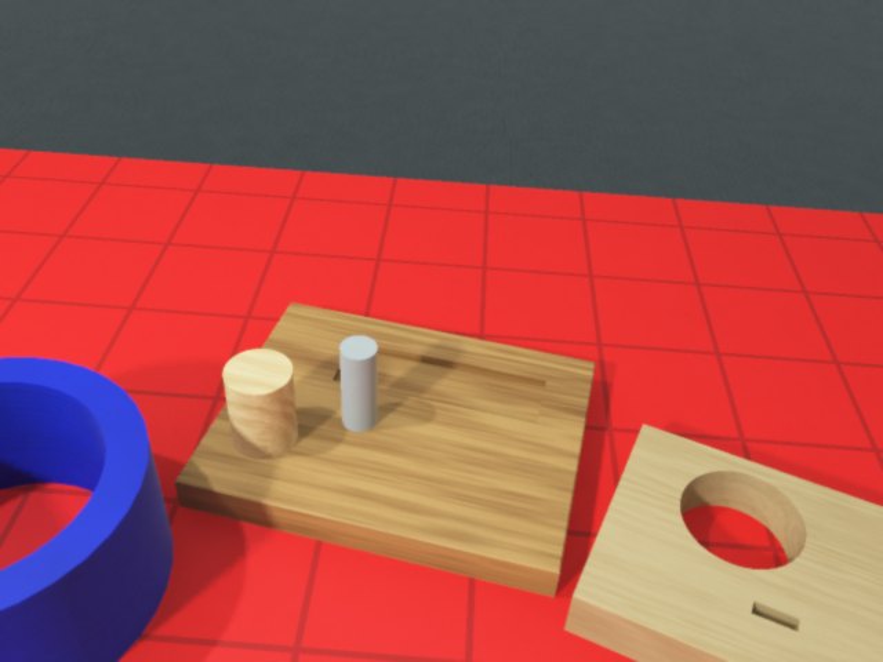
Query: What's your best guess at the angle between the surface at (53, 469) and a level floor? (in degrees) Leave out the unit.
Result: 90
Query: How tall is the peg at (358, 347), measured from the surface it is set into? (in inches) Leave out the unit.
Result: 1.4
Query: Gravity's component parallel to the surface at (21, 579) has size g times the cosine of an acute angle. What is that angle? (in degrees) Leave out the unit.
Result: 90
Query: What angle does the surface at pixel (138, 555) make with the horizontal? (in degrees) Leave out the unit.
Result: 90
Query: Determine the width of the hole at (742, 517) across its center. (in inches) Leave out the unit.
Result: 1.6
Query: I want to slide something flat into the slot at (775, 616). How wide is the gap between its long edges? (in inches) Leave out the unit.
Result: 0.2
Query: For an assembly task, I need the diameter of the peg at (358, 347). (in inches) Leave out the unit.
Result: 0.5
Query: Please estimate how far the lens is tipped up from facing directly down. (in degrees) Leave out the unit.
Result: 51
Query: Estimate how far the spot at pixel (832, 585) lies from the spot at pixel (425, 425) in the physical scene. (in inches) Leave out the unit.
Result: 5.5
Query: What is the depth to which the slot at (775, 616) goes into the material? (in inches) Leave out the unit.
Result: 0.2
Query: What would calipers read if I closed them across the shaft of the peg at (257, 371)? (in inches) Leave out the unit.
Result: 0.9
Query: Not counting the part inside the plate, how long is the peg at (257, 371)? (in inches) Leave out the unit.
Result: 1.2
